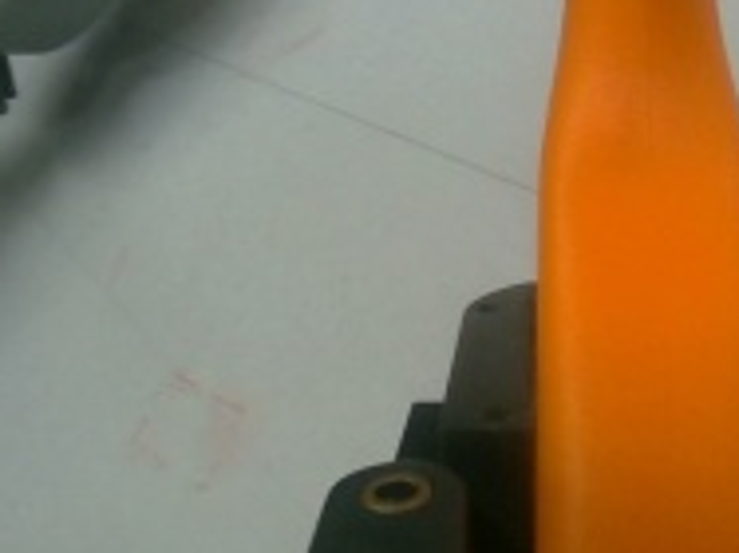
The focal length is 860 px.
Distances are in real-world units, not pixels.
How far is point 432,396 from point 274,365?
59 millimetres

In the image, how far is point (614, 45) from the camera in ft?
0.291

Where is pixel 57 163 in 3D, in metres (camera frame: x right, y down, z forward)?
(-0.130, -0.048, 0.406)

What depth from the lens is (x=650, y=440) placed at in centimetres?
7.0

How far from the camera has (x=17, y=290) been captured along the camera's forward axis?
14.65 inches

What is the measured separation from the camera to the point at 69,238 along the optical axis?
36.3 cm

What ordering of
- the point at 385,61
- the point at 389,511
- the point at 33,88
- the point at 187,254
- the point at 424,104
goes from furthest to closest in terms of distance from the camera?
the point at 33,88
the point at 187,254
the point at 385,61
the point at 424,104
the point at 389,511

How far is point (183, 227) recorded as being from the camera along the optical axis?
12.07 inches

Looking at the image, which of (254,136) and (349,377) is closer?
(349,377)

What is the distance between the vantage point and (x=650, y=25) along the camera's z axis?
0.088m

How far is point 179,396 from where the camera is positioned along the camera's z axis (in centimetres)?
26.1

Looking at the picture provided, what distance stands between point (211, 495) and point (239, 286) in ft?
0.212

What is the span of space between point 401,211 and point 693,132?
0.492 feet

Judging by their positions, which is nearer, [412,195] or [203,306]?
[412,195]

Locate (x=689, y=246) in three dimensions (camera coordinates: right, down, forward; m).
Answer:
(0.030, -0.003, 0.078)

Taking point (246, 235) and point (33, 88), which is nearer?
point (246, 235)

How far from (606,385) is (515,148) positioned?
0.145 metres

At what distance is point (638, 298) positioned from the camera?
0.252 feet

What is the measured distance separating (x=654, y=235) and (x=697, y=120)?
0.014 m

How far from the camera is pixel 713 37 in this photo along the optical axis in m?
0.088

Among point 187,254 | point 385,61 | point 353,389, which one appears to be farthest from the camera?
point 187,254

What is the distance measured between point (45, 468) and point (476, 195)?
171mm

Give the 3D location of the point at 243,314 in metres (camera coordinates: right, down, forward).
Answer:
(-0.035, 0.011, 0.259)
